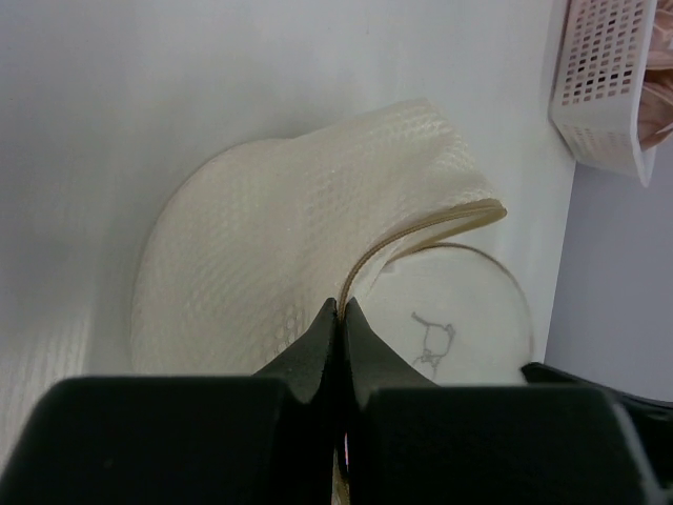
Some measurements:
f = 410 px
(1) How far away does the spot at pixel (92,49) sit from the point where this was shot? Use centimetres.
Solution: 14.9 cm.
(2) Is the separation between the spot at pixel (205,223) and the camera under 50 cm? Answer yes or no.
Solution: Yes.
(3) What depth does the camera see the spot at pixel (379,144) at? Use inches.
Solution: 7.2 in.
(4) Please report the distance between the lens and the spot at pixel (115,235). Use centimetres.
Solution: 16.3 cm.
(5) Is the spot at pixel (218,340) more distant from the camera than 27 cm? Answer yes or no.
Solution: No.
